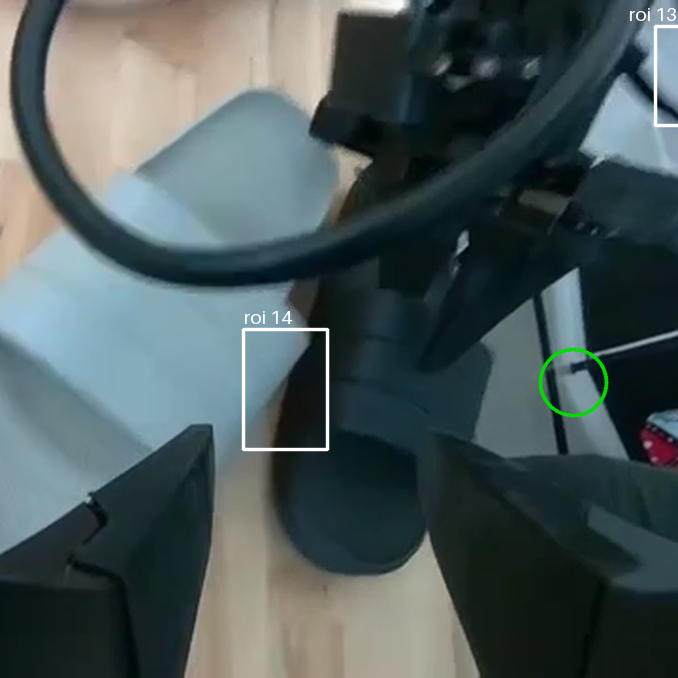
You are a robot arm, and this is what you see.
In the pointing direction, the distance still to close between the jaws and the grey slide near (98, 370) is 8 centimeters.
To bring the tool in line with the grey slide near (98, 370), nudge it left.
